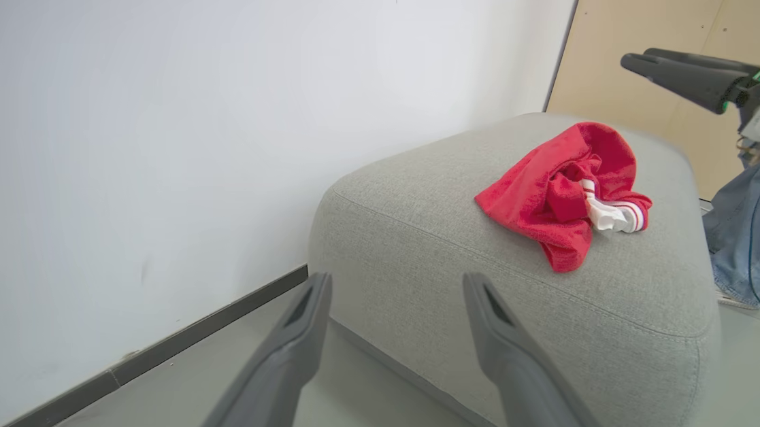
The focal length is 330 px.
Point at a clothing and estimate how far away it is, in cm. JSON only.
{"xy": [563, 192], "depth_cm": 35.9}
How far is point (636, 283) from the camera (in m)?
0.353
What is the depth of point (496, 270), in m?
0.390
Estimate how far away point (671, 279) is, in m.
0.360
